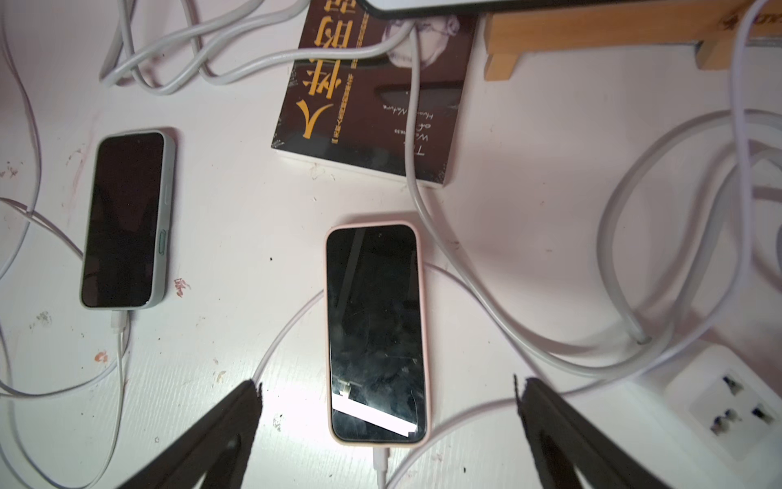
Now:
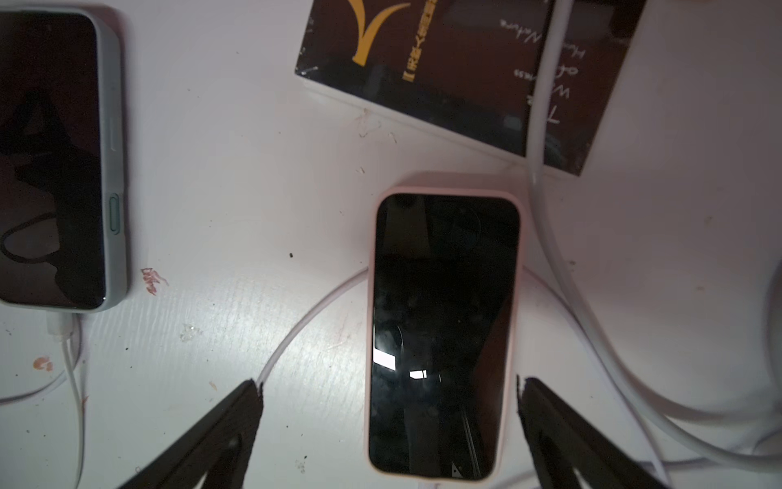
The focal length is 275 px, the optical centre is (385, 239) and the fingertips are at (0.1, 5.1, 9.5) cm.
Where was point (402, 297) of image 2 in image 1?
[346, 297]
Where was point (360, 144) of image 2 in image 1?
[313, 184]
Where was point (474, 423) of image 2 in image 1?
[406, 388]
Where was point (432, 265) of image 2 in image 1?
[364, 271]
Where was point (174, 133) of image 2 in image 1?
[202, 191]
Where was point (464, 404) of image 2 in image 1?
[397, 375]
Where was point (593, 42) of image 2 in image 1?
[436, 109]
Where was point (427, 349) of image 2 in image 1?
[366, 334]
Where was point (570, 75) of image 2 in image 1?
[427, 128]
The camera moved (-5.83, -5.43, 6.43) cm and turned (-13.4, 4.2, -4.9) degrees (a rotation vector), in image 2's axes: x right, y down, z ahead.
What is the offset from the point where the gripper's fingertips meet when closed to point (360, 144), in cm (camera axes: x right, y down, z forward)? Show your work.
In image 1: (313, 184)
Lens distortion: small
With the camera's turn undone = (313, 184) rotated by (13.4, -4.2, 4.9) degrees = (292, 103)
Shift in x = 292 - 360 = -68 px
Pixels from centre = 292 - 385 = -93 px
Depth = (focal length * move right - pixels from centre * move ahead) / shift = (275 * (-5.83) - (-93) * 6.43) / (-68) = (-1603.25 - (-597.99)) / (-68) = -1005.26 / (-68) = 14.8 cm
Right of the camera ≈ -1.3 cm
Down from the camera ≈ -4.7 cm
From the fingertips = (right, down, depth) - fingertips = (-1.3, -4.7, 14.8) - (0.1, 5.1, 9.5) = (-1.4, -9.8, 5.3) cm
Between the fingers? no
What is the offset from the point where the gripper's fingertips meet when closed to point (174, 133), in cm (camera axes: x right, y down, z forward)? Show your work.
In image 1: (202, 191)
Lens distortion: small
With the camera's turn undone = (202, 191) rotated by (13.4, -4.2, 4.9) degrees = (163, 96)
Shift in y = 96 - 133 = -37 px
Pixels from centre = 96 - 239 = -143 px
Depth = (focal length * move down - pixels from centre * move ahead) / shift = (275 * (-5.43) - (-143) * 6.43) / (-37) = (-1493.25 - (-919.49)) / (-37) = -573.76 / (-37) = 15.5 cm
Right of the camera ≈ -12.0 cm
Down from the camera ≈ -5.5 cm
From the fingertips = (right, down, depth) - fingertips = (-12.0, -5.5, 15.5) - (0.1, 5.1, 9.5) = (-12.1, -10.6, 6.0) cm
Between the fingers? no
